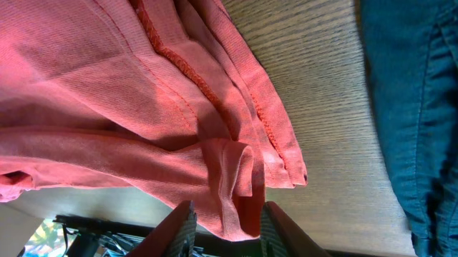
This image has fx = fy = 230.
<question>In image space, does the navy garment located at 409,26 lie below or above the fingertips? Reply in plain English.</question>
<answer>In the image, the navy garment located at 409,26 is above the fingertips.</answer>
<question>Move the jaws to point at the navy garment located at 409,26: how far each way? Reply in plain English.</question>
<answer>Move 6.0 centimeters to the right and 7.0 centimeters up.</answer>
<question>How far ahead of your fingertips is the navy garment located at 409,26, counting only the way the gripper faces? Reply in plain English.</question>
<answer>Roughly 1.1 centimeters ahead of the tips.</answer>
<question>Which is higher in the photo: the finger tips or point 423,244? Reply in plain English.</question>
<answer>The finger tips are higher in the photo.</answer>
